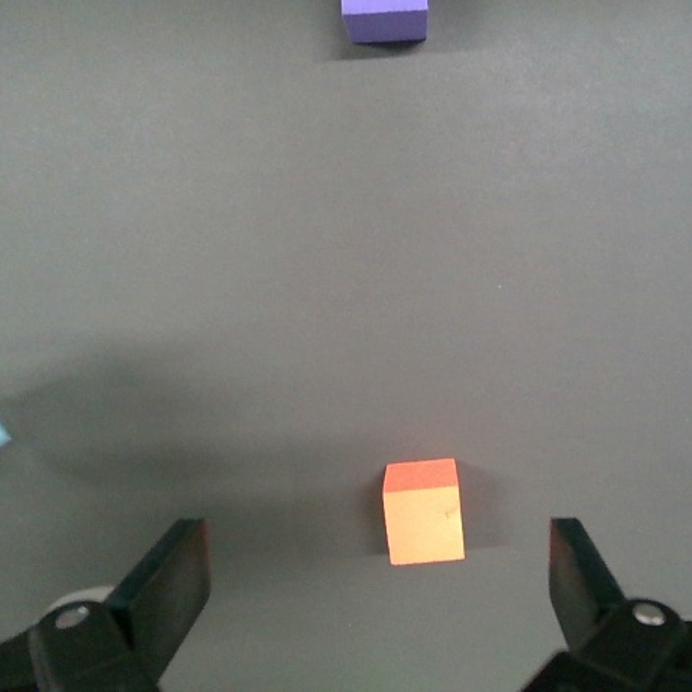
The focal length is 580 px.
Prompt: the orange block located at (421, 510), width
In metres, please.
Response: Approximately 0.061 metres

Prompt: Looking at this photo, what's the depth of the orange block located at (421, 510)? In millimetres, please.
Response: Approximately 465 millimetres

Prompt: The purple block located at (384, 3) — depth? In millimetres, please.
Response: Approximately 411 millimetres

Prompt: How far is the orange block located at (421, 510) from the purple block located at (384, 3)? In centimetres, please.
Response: Approximately 38.1 centimetres

